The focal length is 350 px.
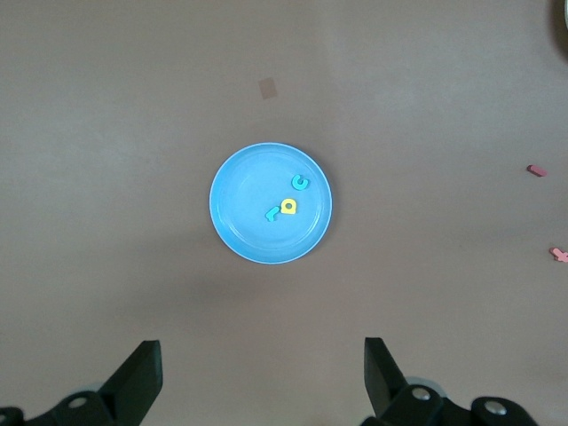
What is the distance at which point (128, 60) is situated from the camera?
545mm

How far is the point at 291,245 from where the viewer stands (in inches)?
22.61

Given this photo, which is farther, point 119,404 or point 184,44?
point 184,44

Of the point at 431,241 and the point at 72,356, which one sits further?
the point at 72,356

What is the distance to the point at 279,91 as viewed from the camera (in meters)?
0.542

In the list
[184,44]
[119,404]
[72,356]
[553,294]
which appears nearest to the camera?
[119,404]

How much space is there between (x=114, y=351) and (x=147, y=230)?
249mm

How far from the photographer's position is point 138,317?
62.5 cm

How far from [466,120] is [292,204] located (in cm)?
30.3

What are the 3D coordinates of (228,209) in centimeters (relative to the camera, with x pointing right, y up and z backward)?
(-9.7, 1.2, -57.3)

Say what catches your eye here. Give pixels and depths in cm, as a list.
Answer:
- blue plate [241, 206]: 57.4 cm

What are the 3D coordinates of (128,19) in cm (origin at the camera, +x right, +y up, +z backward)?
(-24.8, 30.8, -53.4)

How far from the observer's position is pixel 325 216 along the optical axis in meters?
0.556

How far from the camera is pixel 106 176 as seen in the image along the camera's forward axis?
1.909 feet

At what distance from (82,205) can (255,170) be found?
31.0 centimetres

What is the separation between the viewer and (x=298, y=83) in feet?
1.765

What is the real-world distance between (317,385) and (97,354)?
41.8 centimetres

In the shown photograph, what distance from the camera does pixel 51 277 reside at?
622 mm
